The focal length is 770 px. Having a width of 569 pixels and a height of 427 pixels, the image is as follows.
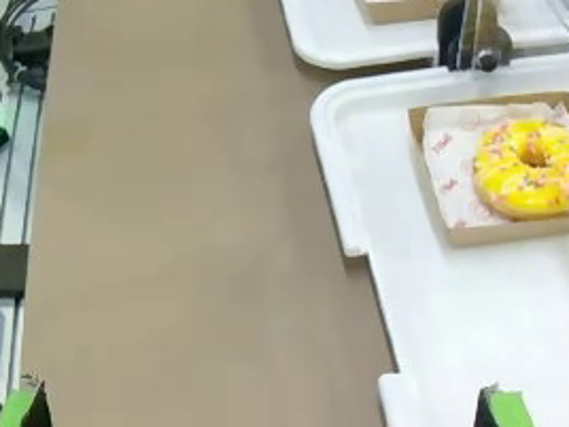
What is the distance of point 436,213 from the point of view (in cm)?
57.2

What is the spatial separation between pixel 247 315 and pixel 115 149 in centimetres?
21.1

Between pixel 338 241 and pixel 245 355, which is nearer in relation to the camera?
pixel 245 355

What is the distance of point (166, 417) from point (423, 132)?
299mm

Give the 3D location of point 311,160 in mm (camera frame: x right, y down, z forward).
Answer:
(22, -43, 627)

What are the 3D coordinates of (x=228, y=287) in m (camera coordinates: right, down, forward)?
(-0.040, 0.053, 0.550)

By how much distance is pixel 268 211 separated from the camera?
1.954 feet

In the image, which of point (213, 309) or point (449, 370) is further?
point (213, 309)

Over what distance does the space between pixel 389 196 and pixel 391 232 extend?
0.035 metres

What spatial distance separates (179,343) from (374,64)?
313mm

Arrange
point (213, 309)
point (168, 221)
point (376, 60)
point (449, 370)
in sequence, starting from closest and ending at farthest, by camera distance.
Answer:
1. point (449, 370)
2. point (213, 309)
3. point (168, 221)
4. point (376, 60)

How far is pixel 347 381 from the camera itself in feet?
1.620

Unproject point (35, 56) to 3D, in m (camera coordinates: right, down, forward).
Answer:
(-0.328, -0.207, 0.965)

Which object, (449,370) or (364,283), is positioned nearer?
(449,370)

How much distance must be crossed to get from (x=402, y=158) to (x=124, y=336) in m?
0.257

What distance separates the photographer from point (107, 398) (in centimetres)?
49.6

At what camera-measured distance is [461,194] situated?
580mm

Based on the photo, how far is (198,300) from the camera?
21.42 inches

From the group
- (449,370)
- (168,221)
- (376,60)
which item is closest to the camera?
(449,370)

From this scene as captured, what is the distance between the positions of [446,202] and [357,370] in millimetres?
154

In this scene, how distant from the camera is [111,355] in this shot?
0.517 meters

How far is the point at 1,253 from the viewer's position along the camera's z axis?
29.79 inches

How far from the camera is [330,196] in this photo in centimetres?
56.8
